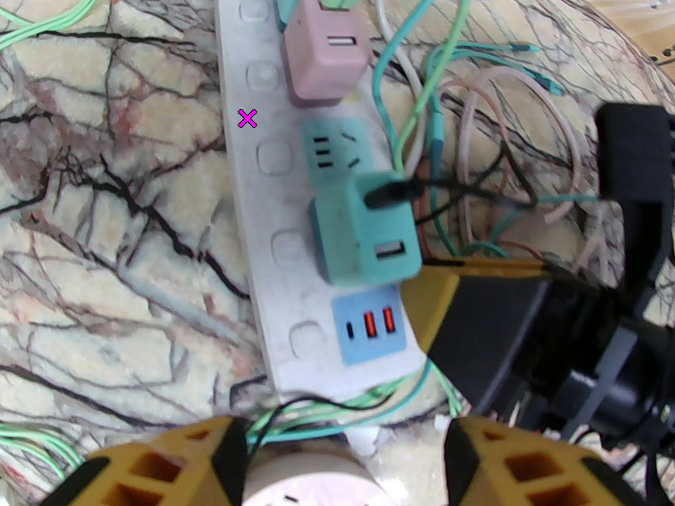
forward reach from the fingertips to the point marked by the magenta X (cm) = 12
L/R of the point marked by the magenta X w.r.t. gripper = left
